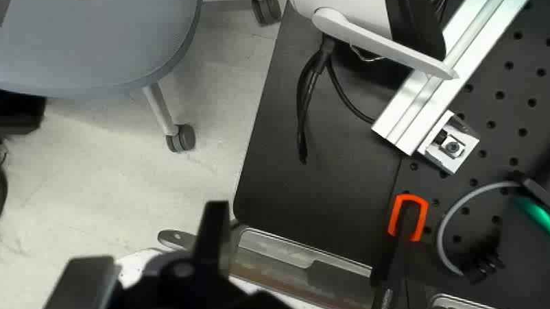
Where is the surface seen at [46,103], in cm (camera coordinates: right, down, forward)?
(-60.7, -13.6, 134.8)

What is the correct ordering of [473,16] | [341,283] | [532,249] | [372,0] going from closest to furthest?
[532,249] < [372,0] < [473,16] < [341,283]

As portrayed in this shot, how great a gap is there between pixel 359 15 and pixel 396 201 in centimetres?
17.5

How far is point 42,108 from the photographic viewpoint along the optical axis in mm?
1324

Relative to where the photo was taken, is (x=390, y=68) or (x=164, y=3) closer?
(x=390, y=68)

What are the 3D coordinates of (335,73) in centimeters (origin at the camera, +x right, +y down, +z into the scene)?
(5.4, -7.3, 45.6)

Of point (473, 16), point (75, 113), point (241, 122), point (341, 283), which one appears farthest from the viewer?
point (75, 113)

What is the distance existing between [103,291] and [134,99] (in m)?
1.238

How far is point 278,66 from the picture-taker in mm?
471

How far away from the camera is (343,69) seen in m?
0.454

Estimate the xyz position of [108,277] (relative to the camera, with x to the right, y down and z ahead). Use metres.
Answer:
(-0.036, 0.026, 0.108)

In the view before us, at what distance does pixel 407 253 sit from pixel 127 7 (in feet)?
1.908

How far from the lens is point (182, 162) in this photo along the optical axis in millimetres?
1254

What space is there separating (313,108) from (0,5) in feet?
2.117

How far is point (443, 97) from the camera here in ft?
1.273

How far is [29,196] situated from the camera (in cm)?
136.2

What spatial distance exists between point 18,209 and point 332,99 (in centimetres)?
119.4

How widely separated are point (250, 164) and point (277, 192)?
1.49 inches

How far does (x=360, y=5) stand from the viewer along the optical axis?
31.9 centimetres

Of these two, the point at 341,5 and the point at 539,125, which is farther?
the point at 539,125

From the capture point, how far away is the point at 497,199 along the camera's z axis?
41.5cm

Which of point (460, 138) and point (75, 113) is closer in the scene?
point (460, 138)

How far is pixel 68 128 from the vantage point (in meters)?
1.333
